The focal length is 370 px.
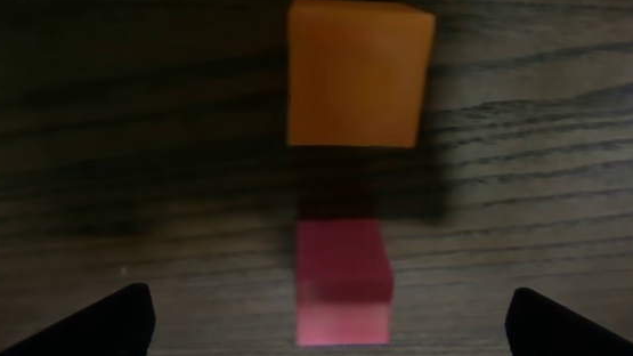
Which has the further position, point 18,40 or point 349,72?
point 18,40

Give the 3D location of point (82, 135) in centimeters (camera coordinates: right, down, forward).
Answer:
(-6.3, -1.1, 10.0)

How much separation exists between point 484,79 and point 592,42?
0.091 ft

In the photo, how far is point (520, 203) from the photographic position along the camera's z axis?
0.113 metres

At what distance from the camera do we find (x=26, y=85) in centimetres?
9.3

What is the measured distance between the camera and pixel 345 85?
68 millimetres

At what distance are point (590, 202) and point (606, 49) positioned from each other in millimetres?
48

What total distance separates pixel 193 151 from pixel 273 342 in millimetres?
82

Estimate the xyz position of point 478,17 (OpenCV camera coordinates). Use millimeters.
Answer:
(39, -39, 87)

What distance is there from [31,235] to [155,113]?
0.060 meters

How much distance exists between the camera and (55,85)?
9.3cm

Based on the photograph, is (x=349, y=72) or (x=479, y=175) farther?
(x=479, y=175)

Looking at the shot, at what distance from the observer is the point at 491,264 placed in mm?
125

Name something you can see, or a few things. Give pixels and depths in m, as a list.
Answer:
- red cube (343, 296): 0.093 m
- orange cube (358, 72): 0.066 m

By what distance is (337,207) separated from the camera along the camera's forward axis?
0.370 ft

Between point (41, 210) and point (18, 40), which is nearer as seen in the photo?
point (18, 40)

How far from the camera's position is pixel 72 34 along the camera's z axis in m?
0.088

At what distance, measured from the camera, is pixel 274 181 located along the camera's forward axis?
0.108 m
